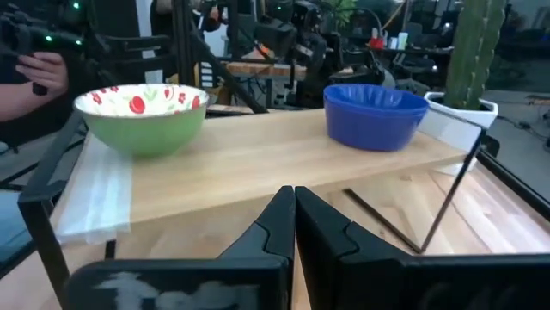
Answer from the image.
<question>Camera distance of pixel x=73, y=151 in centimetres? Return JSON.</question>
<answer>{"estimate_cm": 24.2}</answer>
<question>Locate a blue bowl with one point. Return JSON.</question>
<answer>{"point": [375, 113]}</answer>
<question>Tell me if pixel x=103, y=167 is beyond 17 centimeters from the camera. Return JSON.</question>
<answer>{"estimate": true}</answer>
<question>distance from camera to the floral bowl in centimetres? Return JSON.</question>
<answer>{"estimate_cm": 22.0}</answer>
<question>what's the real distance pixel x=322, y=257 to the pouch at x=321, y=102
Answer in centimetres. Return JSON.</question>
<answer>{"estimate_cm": null}</answer>
